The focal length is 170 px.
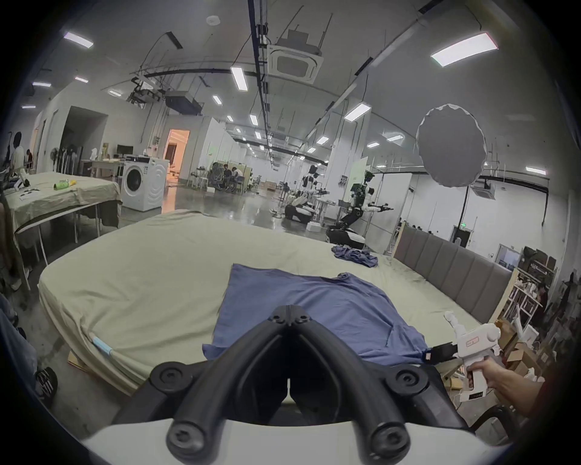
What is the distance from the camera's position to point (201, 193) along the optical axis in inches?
194.85

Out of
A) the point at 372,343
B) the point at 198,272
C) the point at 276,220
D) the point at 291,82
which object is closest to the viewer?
the point at 372,343

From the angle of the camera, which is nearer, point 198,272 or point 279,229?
point 198,272

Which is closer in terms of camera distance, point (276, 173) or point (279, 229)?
point (279, 229)

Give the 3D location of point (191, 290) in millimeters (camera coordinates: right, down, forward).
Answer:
(-272, 158, 407)

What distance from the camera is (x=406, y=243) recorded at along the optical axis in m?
1.352

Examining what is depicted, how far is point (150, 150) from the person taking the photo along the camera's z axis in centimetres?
507.0

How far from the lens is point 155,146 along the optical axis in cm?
520.7

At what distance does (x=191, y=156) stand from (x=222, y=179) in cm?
174.3

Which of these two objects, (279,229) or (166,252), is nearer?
(166,252)

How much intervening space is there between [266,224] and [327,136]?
5.787 metres

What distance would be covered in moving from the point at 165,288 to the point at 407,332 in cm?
73.2

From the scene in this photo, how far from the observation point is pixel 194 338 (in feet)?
0.887

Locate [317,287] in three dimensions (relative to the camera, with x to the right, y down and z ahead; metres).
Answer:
(0.102, 0.204, 0.624)

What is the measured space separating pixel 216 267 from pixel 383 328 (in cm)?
59.7

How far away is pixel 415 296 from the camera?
73.7 cm

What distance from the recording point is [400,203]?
2757 mm

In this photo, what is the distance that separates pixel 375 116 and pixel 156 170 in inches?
318.66

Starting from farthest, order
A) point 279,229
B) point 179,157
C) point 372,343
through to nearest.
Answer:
point 179,157 → point 279,229 → point 372,343

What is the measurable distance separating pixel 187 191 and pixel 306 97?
5.983 meters

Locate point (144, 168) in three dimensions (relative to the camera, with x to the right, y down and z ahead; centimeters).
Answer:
(-211.9, -93.7, 179.0)

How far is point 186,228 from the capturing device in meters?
0.819

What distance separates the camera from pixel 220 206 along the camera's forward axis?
3.934m
